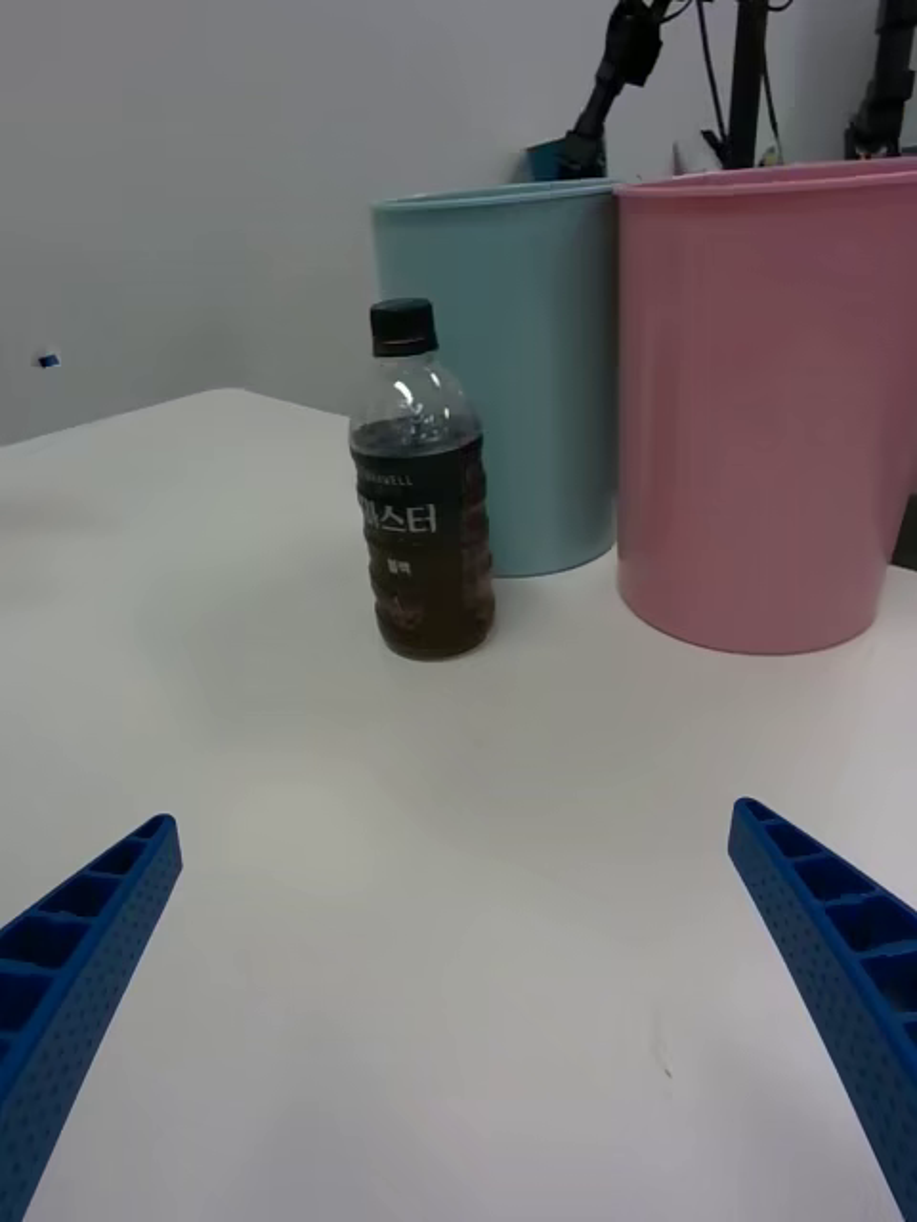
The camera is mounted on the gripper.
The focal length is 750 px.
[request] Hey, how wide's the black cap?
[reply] about 0.029 metres
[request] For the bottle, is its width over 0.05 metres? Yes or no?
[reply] yes
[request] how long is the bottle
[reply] about 0.182 metres
